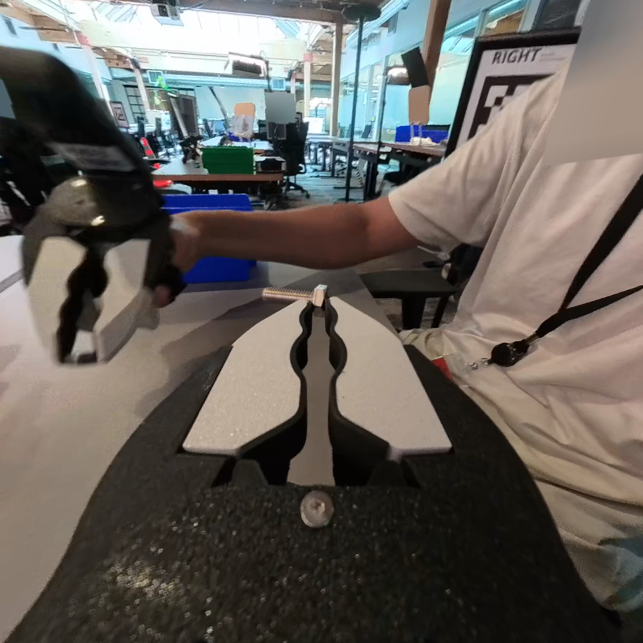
The distance from the camera to the spot at pixel (x=363, y=179) comes out to 4.11 metres.
Between the spot at pixel (x=7, y=580) and the spot at pixel (x=360, y=313), the object deeper in the scene is the spot at pixel (x=7, y=580).
Relative to the camera, the spot at pixel (x=12, y=602) sits at a depth of 0.15 metres.
From the spot at pixel (x=65, y=52) to the spot at pixel (x=7, y=580) it is 8.36 metres.
Checking the spot at pixel (x=11, y=155) against the spot at pixel (x=65, y=52), the farther from the camera turns out to be the spot at pixel (x=65, y=52).
The distance from the camera to the spot at pixel (x=269, y=146) is 3.11 metres.
From the spot at pixel (x=269, y=146) to the spot at pixel (x=11, y=155) it is 2.41 metres.
